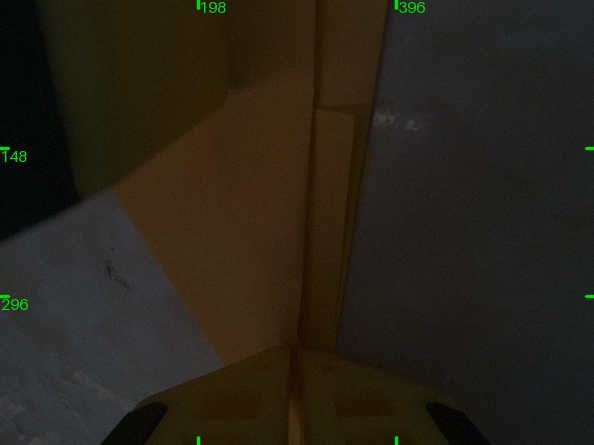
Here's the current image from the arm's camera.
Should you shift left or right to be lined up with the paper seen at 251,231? Left.
